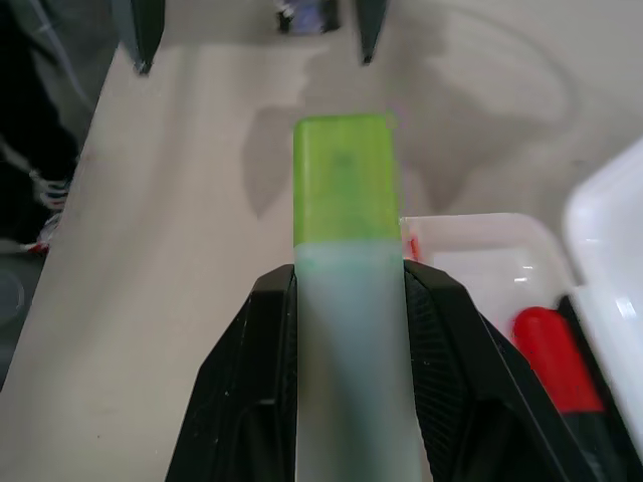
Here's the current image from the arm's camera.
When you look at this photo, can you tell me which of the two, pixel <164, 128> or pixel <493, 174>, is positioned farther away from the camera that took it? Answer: Pixel <164, 128>.
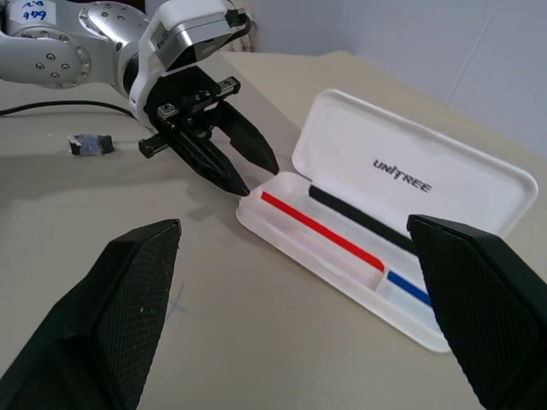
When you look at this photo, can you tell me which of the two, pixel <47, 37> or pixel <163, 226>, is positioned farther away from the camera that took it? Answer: Pixel <47, 37>.
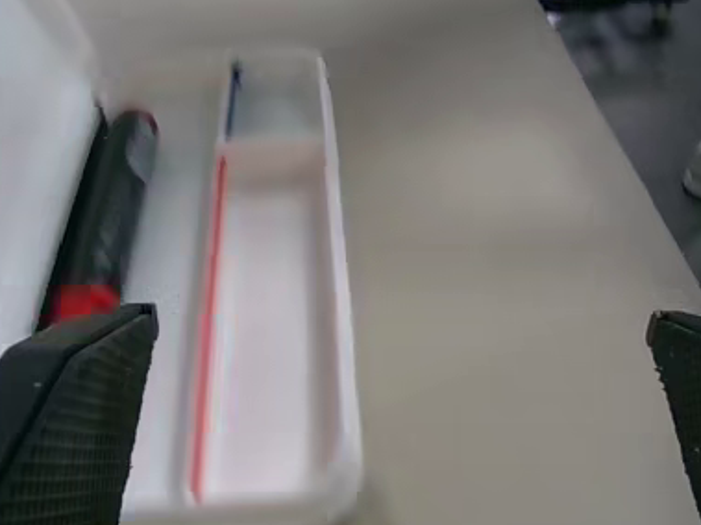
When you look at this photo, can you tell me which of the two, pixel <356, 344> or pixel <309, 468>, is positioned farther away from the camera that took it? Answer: Pixel <356, 344>.
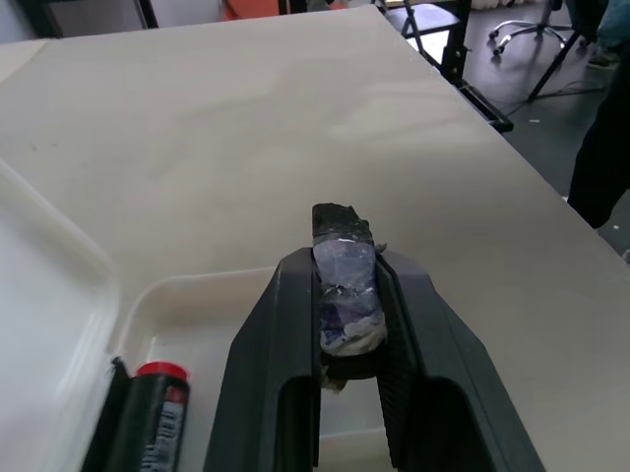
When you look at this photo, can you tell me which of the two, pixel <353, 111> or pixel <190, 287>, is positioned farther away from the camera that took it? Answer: Pixel <353, 111>.
